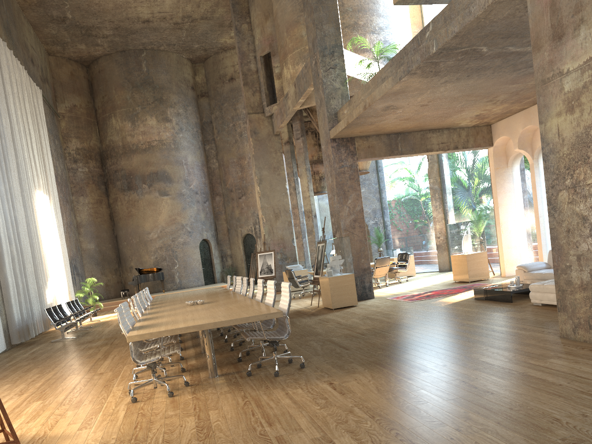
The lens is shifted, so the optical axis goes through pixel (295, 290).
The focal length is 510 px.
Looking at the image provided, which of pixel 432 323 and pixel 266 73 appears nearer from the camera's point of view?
pixel 432 323

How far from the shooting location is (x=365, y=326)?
329 inches

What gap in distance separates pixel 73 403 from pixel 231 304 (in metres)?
2.32

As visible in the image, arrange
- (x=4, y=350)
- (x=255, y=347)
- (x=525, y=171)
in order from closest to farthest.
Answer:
(x=255, y=347)
(x=4, y=350)
(x=525, y=171)

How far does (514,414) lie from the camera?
11.9 feet

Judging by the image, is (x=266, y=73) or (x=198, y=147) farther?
(x=198, y=147)

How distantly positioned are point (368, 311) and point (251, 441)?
6.60m

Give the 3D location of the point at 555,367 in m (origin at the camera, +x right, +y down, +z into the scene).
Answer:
(2.37, 0.70, 4.63)

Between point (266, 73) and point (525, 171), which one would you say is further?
point (525, 171)

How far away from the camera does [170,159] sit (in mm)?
23993

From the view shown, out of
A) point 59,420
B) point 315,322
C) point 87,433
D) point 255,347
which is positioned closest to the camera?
point 87,433

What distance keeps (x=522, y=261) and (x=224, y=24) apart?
76.1ft

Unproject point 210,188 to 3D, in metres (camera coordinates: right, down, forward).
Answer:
(-4.40, -5.26, 26.21)

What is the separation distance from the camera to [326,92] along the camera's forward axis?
11749 millimetres

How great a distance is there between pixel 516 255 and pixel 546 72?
8.48m

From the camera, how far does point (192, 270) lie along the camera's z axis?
24521mm

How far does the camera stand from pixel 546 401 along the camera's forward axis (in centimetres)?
380

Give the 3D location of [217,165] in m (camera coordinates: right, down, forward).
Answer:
(-4.06, -6.49, 26.36)

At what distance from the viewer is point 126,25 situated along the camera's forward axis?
68.8 ft

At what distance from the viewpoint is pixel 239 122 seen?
25.0 meters

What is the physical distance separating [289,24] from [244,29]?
342cm

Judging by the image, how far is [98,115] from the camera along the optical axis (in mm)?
24428

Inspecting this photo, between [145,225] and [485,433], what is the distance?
888 inches
